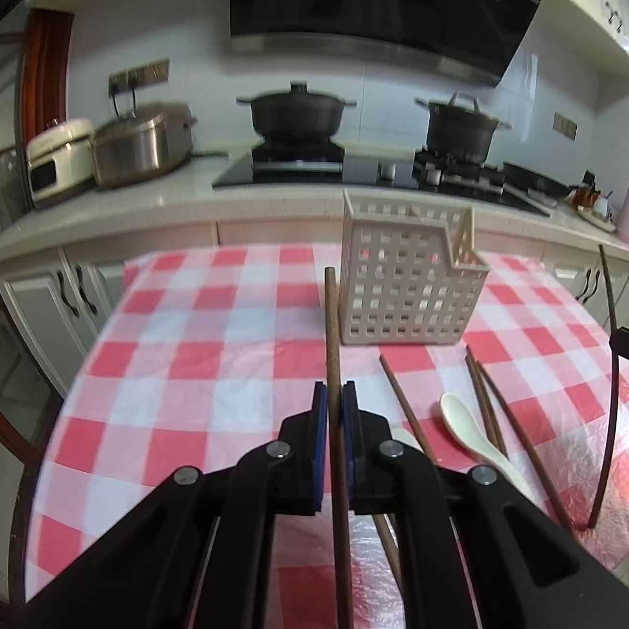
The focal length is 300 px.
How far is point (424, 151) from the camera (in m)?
0.754
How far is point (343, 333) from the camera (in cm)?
31.5
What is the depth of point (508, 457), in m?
0.217
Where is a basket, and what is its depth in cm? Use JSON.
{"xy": [409, 291], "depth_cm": 28.3}
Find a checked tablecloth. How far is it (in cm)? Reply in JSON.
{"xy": [191, 363], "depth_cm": 28.6}
